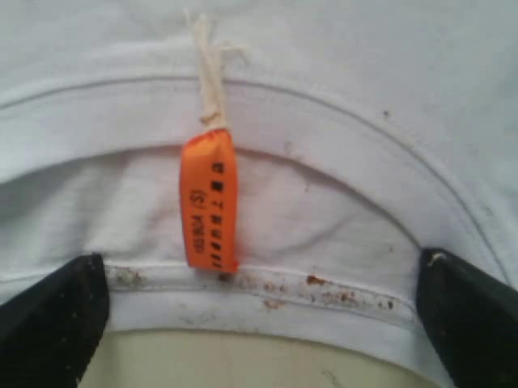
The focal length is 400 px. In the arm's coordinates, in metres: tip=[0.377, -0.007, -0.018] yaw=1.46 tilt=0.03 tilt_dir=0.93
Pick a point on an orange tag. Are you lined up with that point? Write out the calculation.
Orange tag: pixel (211, 203)
Going straight down, the gripper lands at: (261, 265)
Error right in the picture ≈ -0.014 m
Error up in the picture ≈ 0.027 m
Picture right, in the arm's axes = (cos(yaw), sin(yaw)) = (cos(1.46), sin(1.46)) = (0.111, 0.994)
Picture up, in the arm's axes = (-sin(yaw), cos(yaw)) = (-0.994, 0.111)
Move = error right × picture right + error up × picture up = -0.014 × (0.111, 0.994) + 0.027 × (-0.994, 0.111) = (-0.028, -0.011) m
New position = tip + move = (0.377, -0.007) + (-0.028, -0.011) = (0.349, -0.018) m
Distance to move = √((-0.028)² + (-0.011)²) = 0.030 m
Lined up (within 0.02 m)? 0.030 ≥ 0.02, so no
